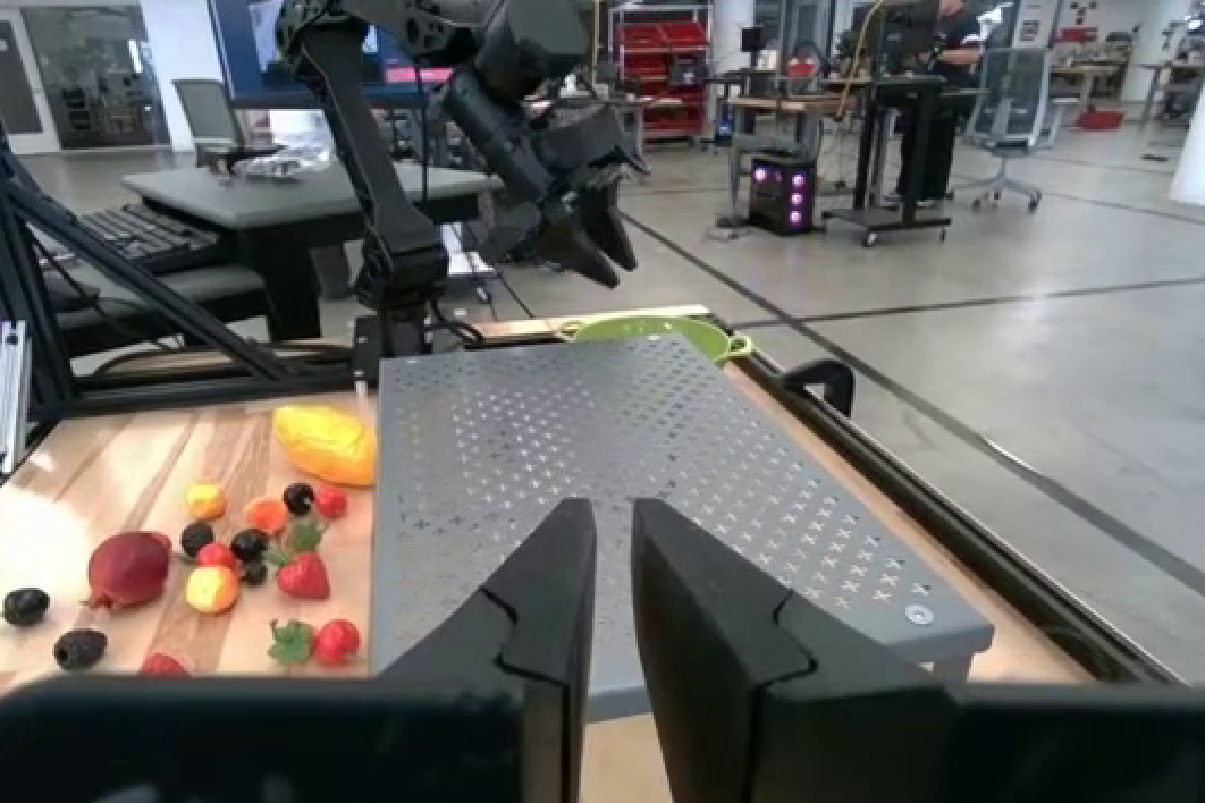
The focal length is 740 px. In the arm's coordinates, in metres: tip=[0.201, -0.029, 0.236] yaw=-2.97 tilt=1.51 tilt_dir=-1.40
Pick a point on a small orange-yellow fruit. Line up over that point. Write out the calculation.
Small orange-yellow fruit: pixel (212, 590)
Spot straight below the gripper: below the picture
Error right in the picture ≈ -0.231 m
Error up in the picture ≈ 0.291 m
Picture right, in the arm's axes = (cos(yaw), sin(yaw)) = (cos(-2.97), sin(-2.97)) = (-0.985, -0.171)
Picture up, in the arm's axes = (-sin(yaw), cos(yaw)) = (0.171, -0.985)
Move = error right × picture right + error up × picture up = -0.231 × (-0.985, -0.171) + 0.291 × (0.171, -0.985) = (0.277, -0.247) m
Target = tip + move = (0.201, -0.029) + (0.277, -0.247) = (0.478, -0.276) m
Distance to move = √(0.277² + (-0.247)²) = 0.371 m
Lined up already (within 0.02 m)? 0.371 ≥ 0.02, so no
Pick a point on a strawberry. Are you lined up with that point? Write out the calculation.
Strawberry: pixel (302, 581)
Spot straight below the gripper: below the picture
Error right in the picture ≈ -0.174 m
Error up in the picture ≈ 0.301 m
Picture right, in the arm's axes = (cos(yaw), sin(yaw)) = (cos(-2.97), sin(-2.97)) = (-0.985, -0.171)
Picture up, in the arm's axes = (-sin(yaw), cos(yaw)) = (0.171, -0.985)
Move = error right × picture right + error up × picture up = -0.174 × (-0.985, -0.171) + 0.301 × (0.171, -0.985) = (0.223, -0.267) m
Target = tip + move = (0.201, -0.029) + (0.223, -0.267) = (0.424, -0.296) m
Distance to move = √(0.223² + (-0.267)²) = 0.348 m
Lined up (within 0.02 m)? 0.348 ≥ 0.02, so no
